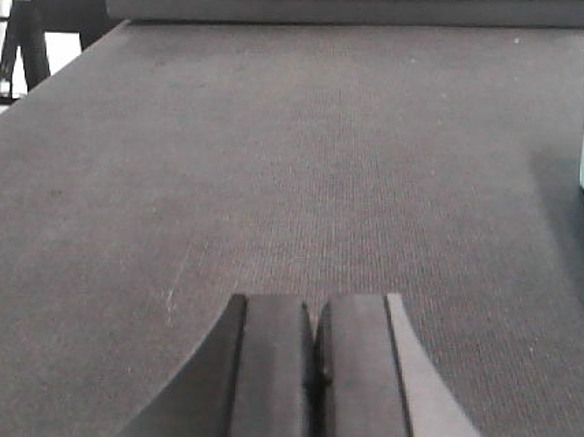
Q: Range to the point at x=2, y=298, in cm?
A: Roughly 39.2 cm from the viewpoint.
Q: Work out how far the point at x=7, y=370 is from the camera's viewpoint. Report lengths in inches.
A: The depth is 13.4 in.
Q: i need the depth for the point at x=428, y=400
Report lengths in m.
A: The point at x=428, y=400 sits about 0.087 m away.
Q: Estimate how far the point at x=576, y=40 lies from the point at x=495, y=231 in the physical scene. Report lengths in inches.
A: Estimated: 20.2 in.
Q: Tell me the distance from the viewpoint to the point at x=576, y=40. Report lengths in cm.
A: Maybe 85.2 cm.
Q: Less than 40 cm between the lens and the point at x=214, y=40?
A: No.
